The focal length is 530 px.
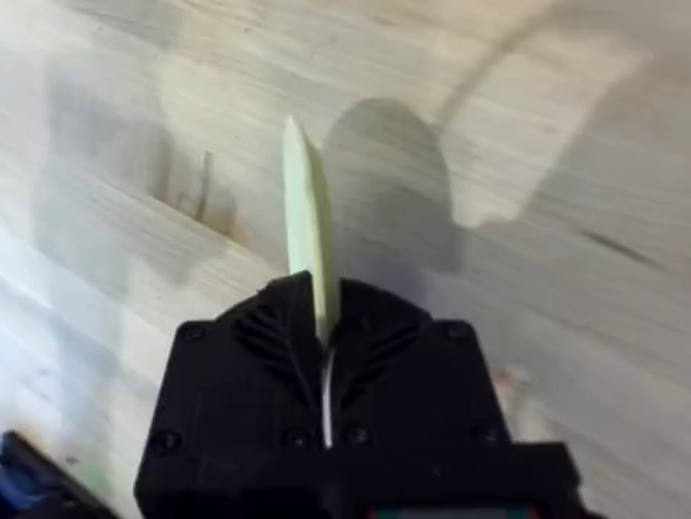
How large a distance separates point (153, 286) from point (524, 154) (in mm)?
252

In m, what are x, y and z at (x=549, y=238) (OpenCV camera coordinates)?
(0.093, -0.010, 0.245)

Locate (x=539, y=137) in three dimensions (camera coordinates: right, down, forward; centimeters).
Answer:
(8.4, -5.3, 23.3)

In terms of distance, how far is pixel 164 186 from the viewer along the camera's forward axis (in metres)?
0.328

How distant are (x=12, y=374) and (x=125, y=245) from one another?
0.694ft

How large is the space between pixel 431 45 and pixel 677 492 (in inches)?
9.35

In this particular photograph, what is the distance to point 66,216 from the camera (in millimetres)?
374

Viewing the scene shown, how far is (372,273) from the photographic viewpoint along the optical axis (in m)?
0.286

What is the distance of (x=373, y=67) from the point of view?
0.252m

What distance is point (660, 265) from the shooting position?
0.755 ft

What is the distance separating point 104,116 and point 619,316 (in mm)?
315

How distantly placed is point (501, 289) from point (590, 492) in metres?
0.114

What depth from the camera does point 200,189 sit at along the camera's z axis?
12.46 inches

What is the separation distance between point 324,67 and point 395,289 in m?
0.120

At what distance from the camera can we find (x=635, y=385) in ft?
0.817

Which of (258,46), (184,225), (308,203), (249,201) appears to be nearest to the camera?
(308,203)

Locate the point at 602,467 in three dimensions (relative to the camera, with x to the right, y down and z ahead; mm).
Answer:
(126, 102, 267)

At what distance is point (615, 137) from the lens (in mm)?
222

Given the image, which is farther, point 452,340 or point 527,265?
point 527,265

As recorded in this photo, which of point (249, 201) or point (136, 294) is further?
point (136, 294)

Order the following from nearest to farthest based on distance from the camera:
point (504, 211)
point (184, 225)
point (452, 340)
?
point (452, 340)
point (504, 211)
point (184, 225)

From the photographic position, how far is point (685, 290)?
0.229 metres

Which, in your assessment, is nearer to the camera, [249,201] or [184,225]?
[249,201]
